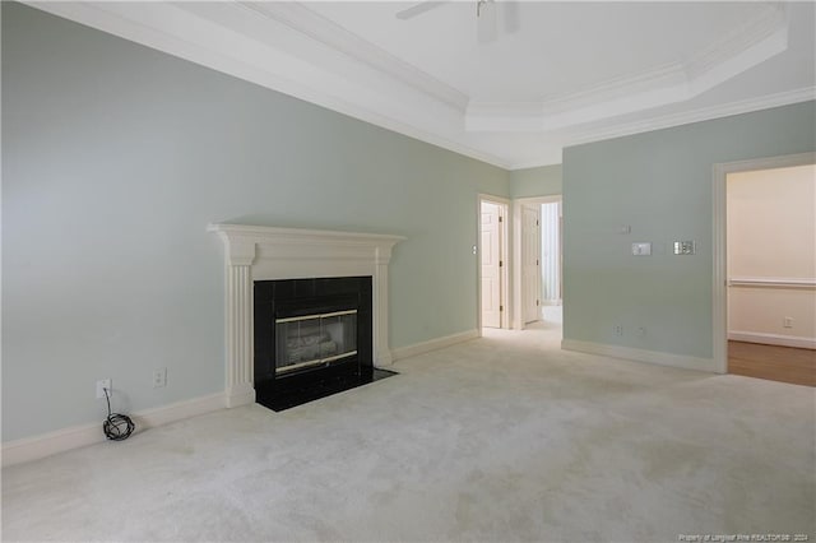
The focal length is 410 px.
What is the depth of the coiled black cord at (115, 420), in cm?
260.9
